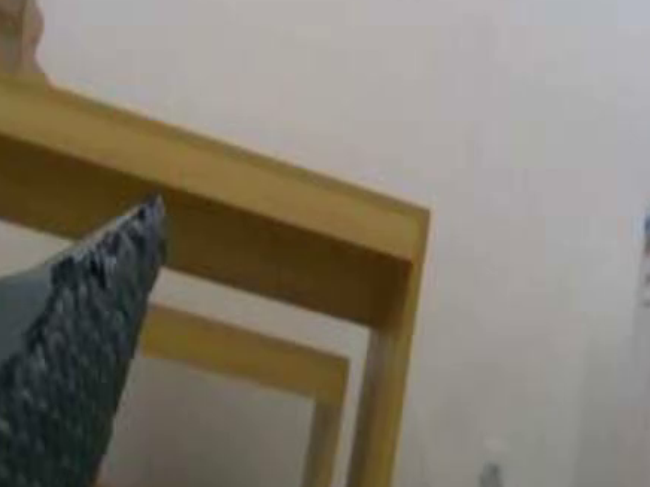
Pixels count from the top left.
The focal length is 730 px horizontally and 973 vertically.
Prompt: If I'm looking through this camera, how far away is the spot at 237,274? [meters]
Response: approximately 1.924 m

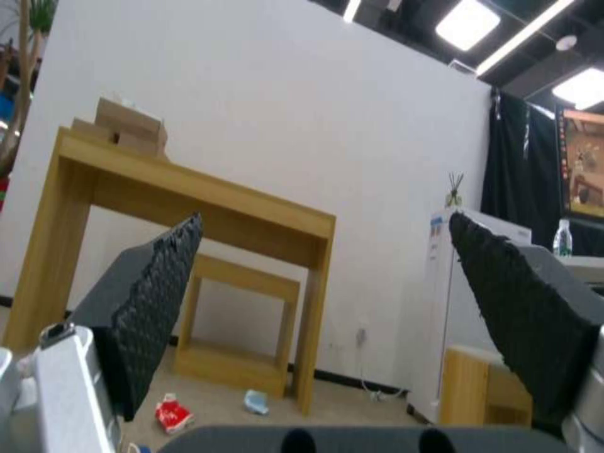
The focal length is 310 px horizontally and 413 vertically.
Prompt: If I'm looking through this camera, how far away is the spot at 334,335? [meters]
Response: approximately 2.176 m

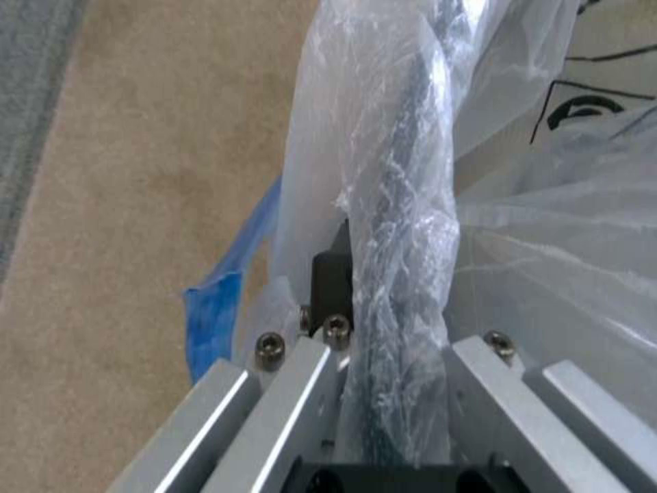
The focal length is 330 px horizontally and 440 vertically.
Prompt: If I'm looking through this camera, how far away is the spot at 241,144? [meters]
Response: approximately 0.511 m

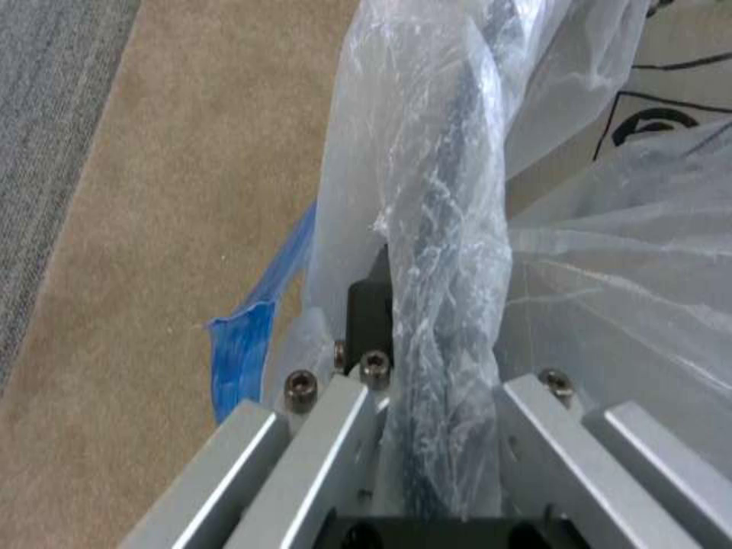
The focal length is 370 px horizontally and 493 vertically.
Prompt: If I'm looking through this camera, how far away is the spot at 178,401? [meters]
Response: approximately 0.413 m

